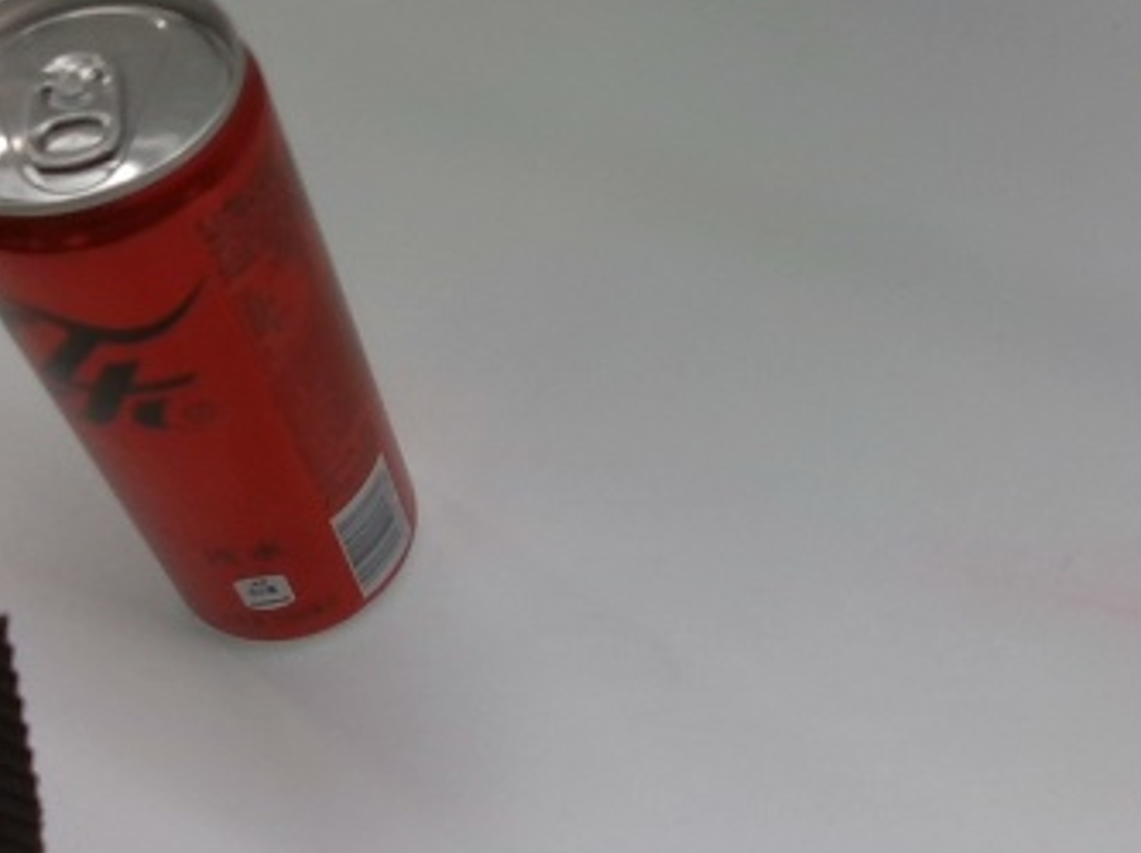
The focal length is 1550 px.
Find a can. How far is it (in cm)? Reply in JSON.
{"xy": [107, 183], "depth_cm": 22.9}
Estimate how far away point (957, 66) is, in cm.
45.2
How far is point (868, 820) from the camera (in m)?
0.314
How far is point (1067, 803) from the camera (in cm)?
31.4
